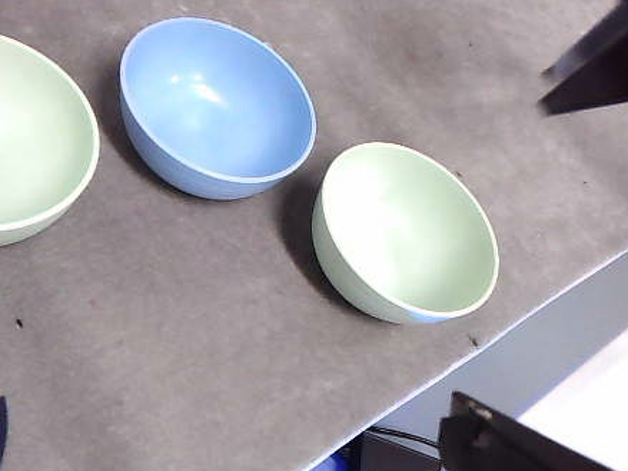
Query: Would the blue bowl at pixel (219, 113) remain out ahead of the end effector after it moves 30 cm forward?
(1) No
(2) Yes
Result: (2) Yes
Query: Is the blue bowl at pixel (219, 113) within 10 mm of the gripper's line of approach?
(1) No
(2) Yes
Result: (1) No
